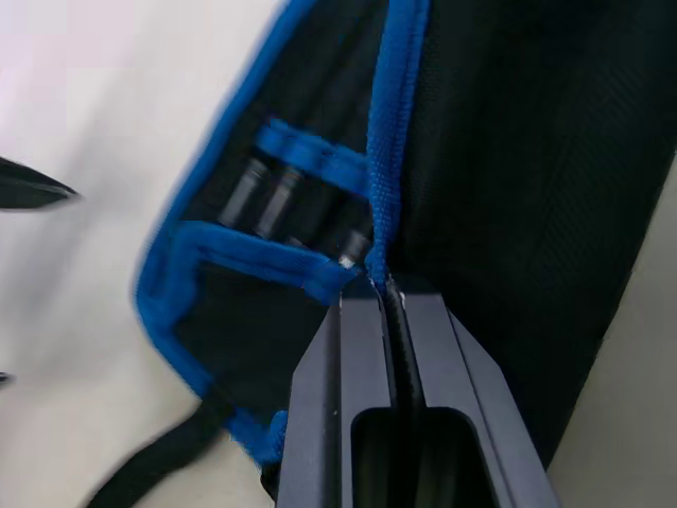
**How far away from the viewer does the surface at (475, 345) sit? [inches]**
roughly 2.7 inches

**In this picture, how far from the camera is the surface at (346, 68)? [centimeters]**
roughly 13.2 centimeters

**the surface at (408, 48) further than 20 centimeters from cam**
no

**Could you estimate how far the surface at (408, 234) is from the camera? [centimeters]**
roughly 10.2 centimeters

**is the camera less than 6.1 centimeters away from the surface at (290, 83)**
no

